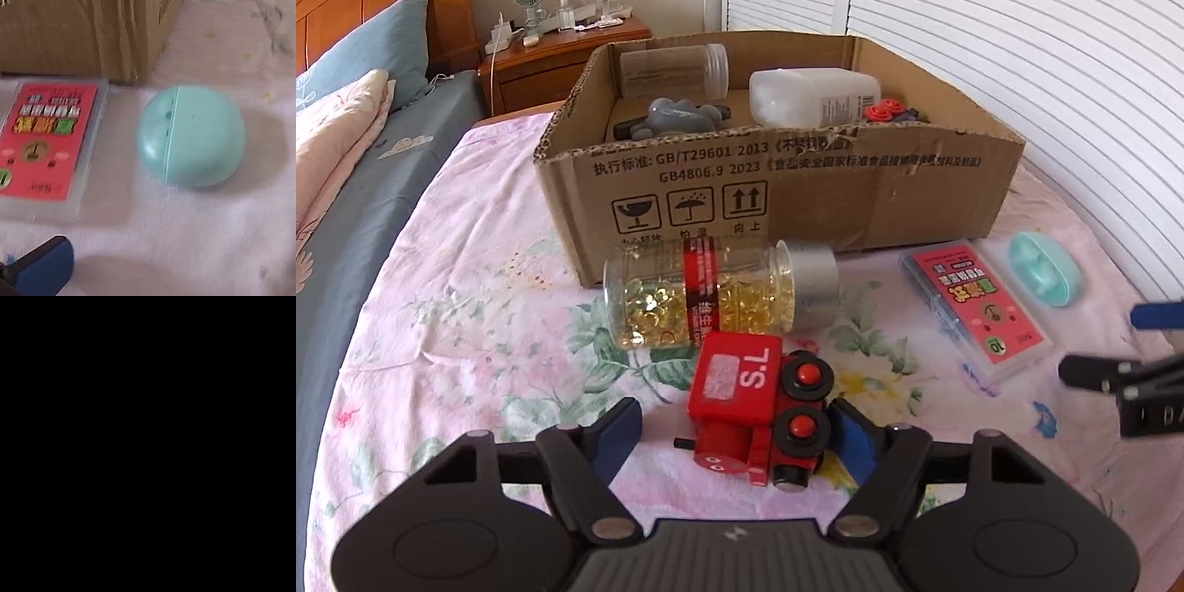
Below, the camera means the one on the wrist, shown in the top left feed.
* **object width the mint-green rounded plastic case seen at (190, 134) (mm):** 52
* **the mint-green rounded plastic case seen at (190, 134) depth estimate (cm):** 17.2
